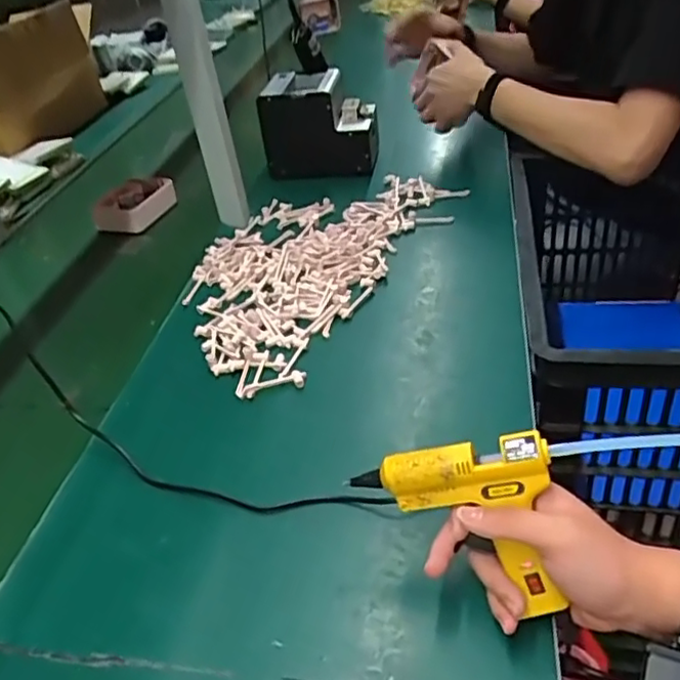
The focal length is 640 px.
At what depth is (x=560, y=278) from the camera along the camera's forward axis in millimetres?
1033

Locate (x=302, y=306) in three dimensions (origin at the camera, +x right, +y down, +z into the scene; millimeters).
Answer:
(-46, -41, 794)

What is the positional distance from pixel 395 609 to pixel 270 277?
491mm

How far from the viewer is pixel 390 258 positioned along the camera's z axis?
0.880m

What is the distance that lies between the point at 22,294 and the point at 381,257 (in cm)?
65.0

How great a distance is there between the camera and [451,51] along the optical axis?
1056mm

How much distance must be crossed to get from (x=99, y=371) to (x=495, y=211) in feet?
1.984

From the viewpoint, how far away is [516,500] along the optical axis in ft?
1.450

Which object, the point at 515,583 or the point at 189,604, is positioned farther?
the point at 189,604

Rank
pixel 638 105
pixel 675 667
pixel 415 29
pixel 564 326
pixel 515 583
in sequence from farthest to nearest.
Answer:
pixel 415 29, pixel 564 326, pixel 638 105, pixel 515 583, pixel 675 667

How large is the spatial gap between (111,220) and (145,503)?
0.613 meters

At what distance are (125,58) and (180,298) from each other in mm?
1258

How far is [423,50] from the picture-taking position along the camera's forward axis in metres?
1.107

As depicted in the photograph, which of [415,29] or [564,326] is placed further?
[415,29]

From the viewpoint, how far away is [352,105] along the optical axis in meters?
1.088

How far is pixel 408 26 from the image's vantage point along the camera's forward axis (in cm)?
109.4

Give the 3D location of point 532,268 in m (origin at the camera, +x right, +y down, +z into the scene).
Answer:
(0.203, -0.075, 0.679)

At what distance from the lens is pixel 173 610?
494mm

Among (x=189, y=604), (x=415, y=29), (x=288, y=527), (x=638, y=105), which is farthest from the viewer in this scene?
(x=415, y=29)

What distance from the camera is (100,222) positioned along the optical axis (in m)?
1.053

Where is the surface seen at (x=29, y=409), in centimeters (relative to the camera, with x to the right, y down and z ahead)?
(-35.5, 7.9, 73.3)

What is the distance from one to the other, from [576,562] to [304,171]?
84.2 cm

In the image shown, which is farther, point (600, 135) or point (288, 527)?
point (600, 135)
